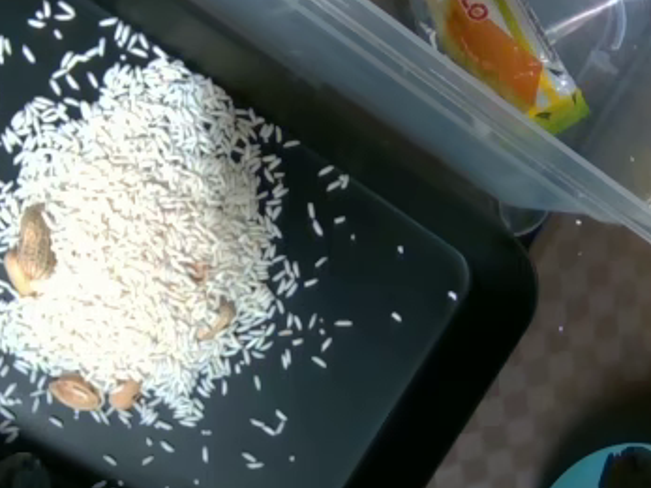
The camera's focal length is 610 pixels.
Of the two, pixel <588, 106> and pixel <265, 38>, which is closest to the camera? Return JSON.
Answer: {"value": "pixel <265, 38>"}
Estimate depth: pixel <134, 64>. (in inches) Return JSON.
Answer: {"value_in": 9.3}
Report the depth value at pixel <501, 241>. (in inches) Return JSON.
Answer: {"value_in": 9.5}
